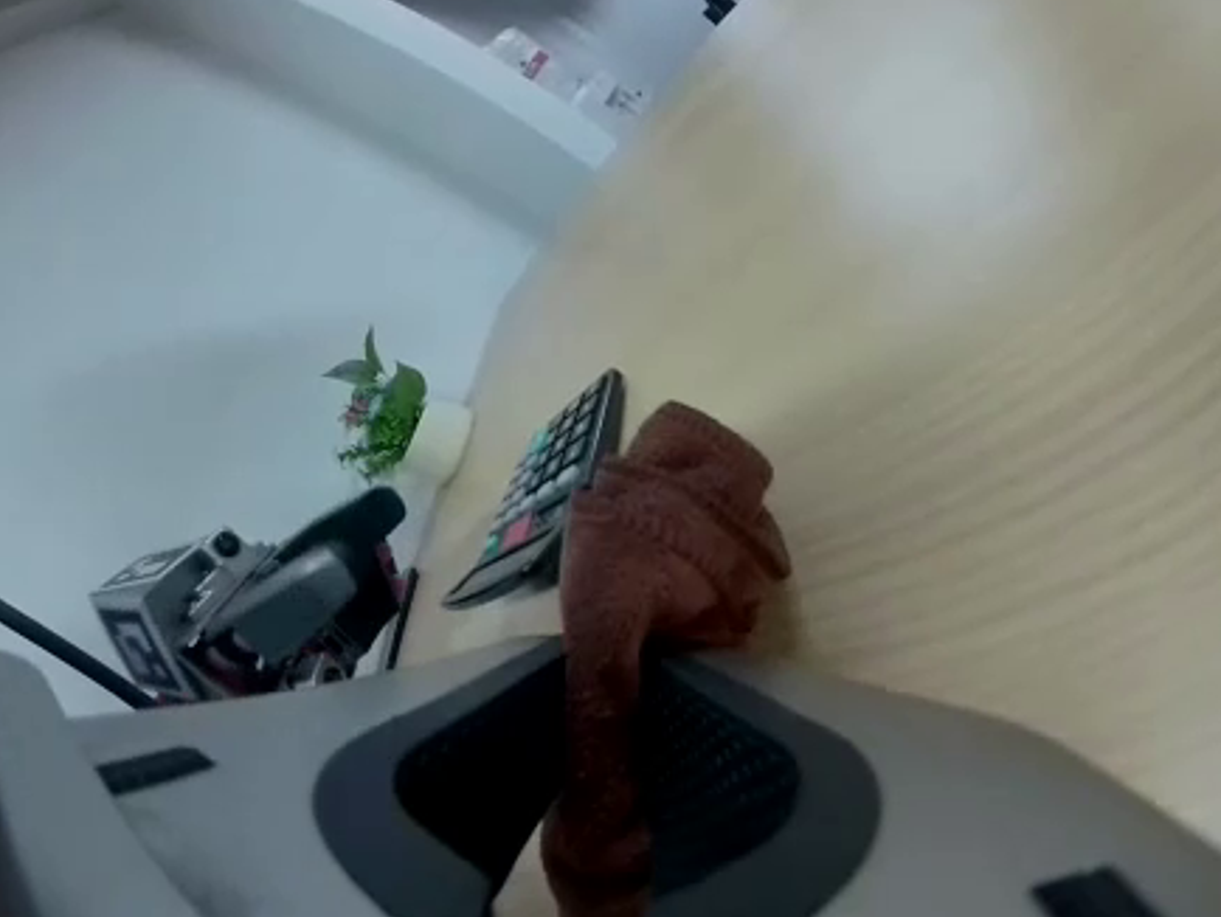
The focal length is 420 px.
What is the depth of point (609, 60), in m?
4.163
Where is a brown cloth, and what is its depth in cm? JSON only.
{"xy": [634, 549], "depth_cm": 9.5}
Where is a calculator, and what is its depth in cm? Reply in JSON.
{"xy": [541, 476], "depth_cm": 25.2}
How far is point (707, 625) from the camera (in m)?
0.098
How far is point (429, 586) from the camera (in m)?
0.457
